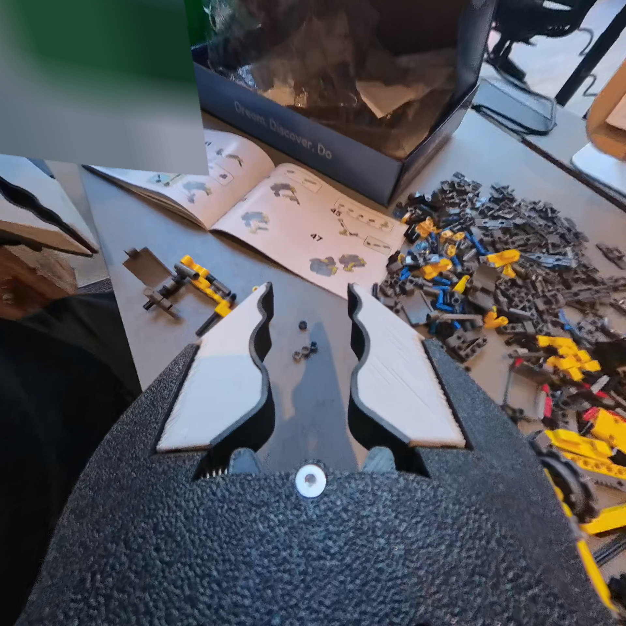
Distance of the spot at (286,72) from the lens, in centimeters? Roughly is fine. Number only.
31
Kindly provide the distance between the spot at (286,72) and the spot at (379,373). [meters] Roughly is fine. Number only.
0.38
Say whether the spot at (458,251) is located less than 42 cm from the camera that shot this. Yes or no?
yes
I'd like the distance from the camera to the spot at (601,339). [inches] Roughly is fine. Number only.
10
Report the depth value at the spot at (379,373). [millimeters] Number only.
82
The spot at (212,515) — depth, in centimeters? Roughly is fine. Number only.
5
